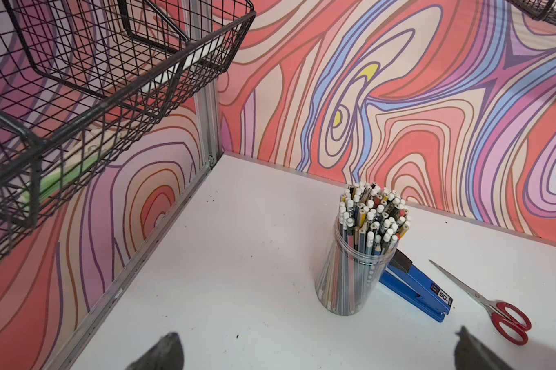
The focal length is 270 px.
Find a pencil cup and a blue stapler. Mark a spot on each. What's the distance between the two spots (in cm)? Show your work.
Pencil cup: at (352, 271), depth ≈ 34.9 cm
Blue stapler: at (404, 278), depth ≈ 43.9 cm
Difference across the image ≈ 10.1 cm
Depth difference = 43.9 - 34.9 = 9.0 cm
Distance = sqrt(difference across the image^2 + depth difference^2) = sqrt(10.1^2 + 9.0^2) = 13.5 cm
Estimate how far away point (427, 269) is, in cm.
50.9
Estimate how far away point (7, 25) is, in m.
0.217
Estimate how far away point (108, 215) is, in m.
0.387
